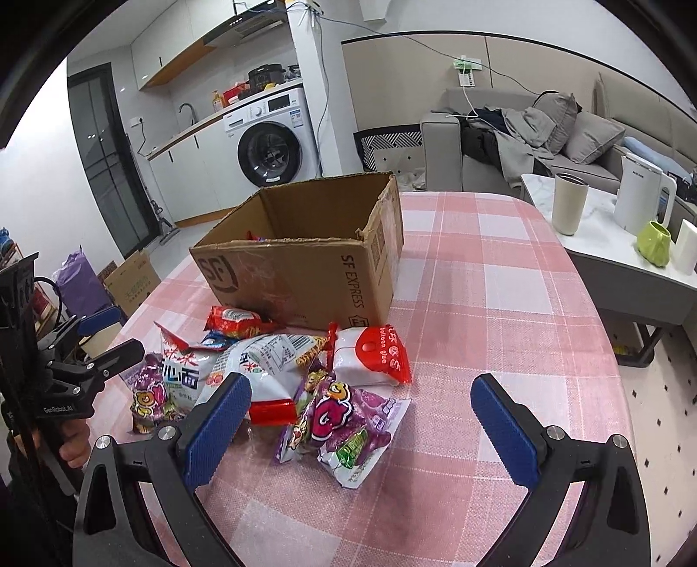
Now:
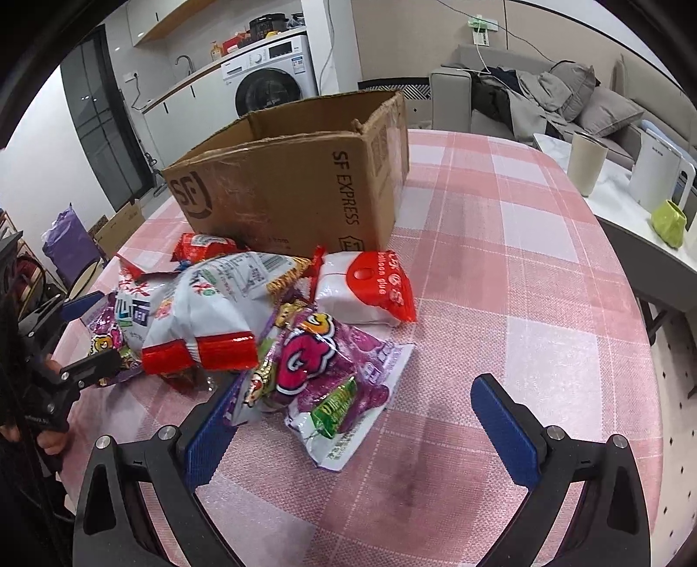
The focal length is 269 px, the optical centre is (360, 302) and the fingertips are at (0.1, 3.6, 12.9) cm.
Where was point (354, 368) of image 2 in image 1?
[365, 421]
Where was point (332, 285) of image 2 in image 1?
[345, 357]
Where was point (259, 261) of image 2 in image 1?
[289, 342]
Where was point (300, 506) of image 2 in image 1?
[327, 523]
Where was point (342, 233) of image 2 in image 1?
[350, 313]
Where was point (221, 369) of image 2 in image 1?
[268, 424]
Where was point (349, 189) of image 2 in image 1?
[355, 282]
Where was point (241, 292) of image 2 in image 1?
[278, 367]
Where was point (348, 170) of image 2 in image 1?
[354, 269]
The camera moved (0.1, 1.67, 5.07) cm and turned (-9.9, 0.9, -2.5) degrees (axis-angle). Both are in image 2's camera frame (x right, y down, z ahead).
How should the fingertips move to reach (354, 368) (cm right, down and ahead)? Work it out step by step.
Same point in image 1: (365, 421)
Lens distortion: small
With the camera's turn undone = (365, 421) rotated by (9.9, -0.9, 2.5) degrees = (357, 369)
Parallax in x = 357 − 354 = 3 px, too small to triangulate
Estimated depth ≈ 11.2 cm
Right of the camera = (x − centre x) × depth ÷ focal length = (354 − 360) × 11.2 ÷ 269 = -0.2 cm
Down from the camera = (y − centre y) × depth ÷ focal length = (368 − 302) × 11.2 ÷ 269 = 2.7 cm
From the fingertips = (right, down, depth) − fingertips = (-0.2, 2.7, 11.2) − (0.1, 3.6, 12.9) = (-0.3, -0.9, -1.7) cm
Is that point where the fingertips would close? maybe
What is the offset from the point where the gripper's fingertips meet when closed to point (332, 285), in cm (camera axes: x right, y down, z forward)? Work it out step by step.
Same point in image 1: (345, 357)
Lens distortion: small
With the camera's turn undone = (345, 357) rotated by (9.9, -0.9, 2.5) degrees = (340, 309)
Parallax in y = 309 − 285 = 24 px
Pixels from centre = 309 − 302 = 7 px
Depth = (focal length × move down − pixels from centre × move ahead) ÷ parallax = (269 × 1.67 − 7 × 5.07) ÷ 24 = (449.23 − 35.49) ÷ 24 = 413.74 ÷ 24 = 17.2 cm
Right of the camera = (x − centre x) × depth ÷ focal length = (332 − 360) × 17.2 ÷ 269 = -1.8 cm
Down from the camera = (y − centre y) × depth ÷ focal length = (285 − 302) × 17.2 ÷ 269 = -1.1 cm
From the fingertips = (right, down, depth) − fingertips = (-1.8, -1.1, 17.2) − (0.1, 3.6, 12.9) = (-1.9, -4.7, 4.3) cm
Is that point where the fingertips would close? no
